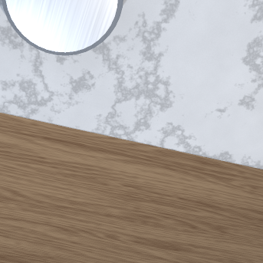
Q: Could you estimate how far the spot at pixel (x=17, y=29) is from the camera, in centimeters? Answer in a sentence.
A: The spot at pixel (x=17, y=29) has a depth from the camera of 29.0 cm.
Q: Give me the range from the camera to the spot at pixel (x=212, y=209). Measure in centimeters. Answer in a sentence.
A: From the viewpoint of this photo, the spot at pixel (x=212, y=209) is 137.8 cm away.
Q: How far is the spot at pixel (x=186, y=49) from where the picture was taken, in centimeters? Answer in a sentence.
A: The spot at pixel (x=186, y=49) has a depth from the camera of 34.1 cm.
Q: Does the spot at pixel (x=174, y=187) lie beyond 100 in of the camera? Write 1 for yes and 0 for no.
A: 0
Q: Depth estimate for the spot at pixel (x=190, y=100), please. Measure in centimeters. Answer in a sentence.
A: From where the picture was taken, the spot at pixel (x=190, y=100) is about 36.5 cm away.
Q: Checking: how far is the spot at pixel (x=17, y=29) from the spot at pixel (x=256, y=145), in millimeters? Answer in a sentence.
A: Between the spot at pixel (x=17, y=29) and the spot at pixel (x=256, y=145), the distance is 238 mm.
